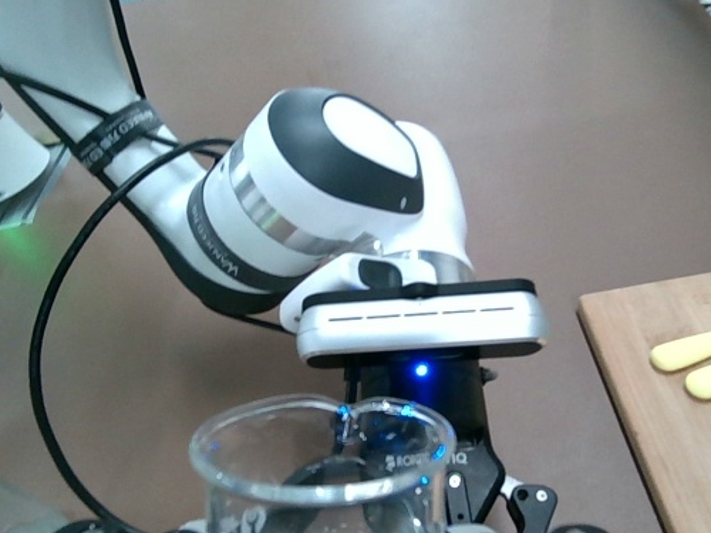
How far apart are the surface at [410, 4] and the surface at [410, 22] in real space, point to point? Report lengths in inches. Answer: about 2.7 in
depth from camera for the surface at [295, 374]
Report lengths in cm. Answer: about 47.2 cm
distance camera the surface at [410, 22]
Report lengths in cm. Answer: about 92.2 cm
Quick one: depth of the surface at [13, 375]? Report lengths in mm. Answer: about 540 mm
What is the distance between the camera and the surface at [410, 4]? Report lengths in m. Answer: about 0.968 m
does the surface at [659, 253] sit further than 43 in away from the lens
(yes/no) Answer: no
